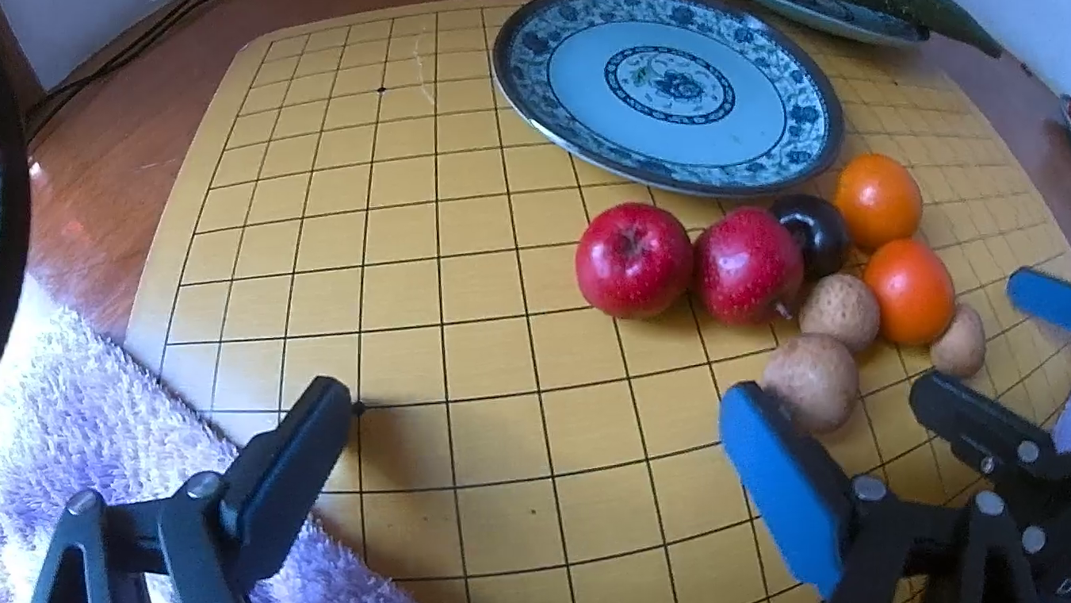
> Say the depth of the yellow grid board.
[A] 9.3 centimeters
[B] 15.2 centimeters
[C] 24.9 centimeters
B
> Which is nearer to the camera, would you say: the red apple at (x=633, y=259) or the blue-patterned plate at (x=673, y=91)?
[A] the blue-patterned plate
[B] the red apple
B
> From this photo, how wide is the red apple at (x=633, y=259)?
[A] 5.5 centimeters
[B] 1.5 centimeters
[C] 10.5 centimeters
[D] 2.9 centimeters
D
